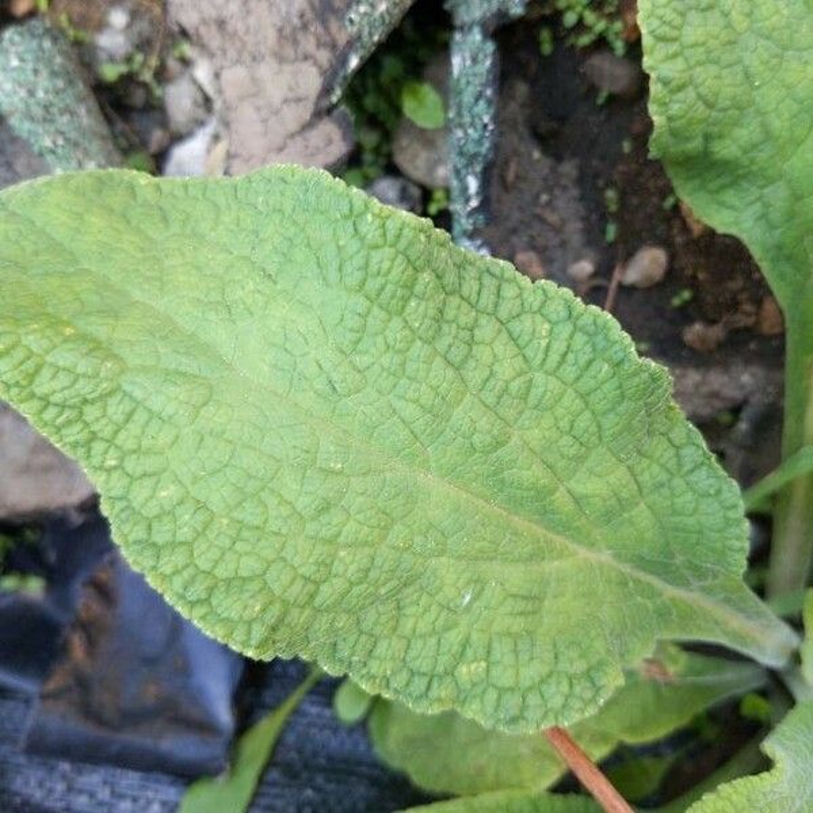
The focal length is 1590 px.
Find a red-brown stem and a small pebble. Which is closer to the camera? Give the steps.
Red-brown stem: at (587, 771), depth ≈ 44.3 cm
Small pebble: at (614, 75), depth ≈ 51.4 cm
Compare the depths: 44.3 < 51.4
Closer: red-brown stem
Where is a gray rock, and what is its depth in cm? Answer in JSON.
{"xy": [184, 105], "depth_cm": 55.2}
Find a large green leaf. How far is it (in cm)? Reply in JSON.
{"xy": [533, 755], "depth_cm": 51.1}
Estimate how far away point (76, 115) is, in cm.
52.8
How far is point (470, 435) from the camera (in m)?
0.414
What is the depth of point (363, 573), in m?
0.403
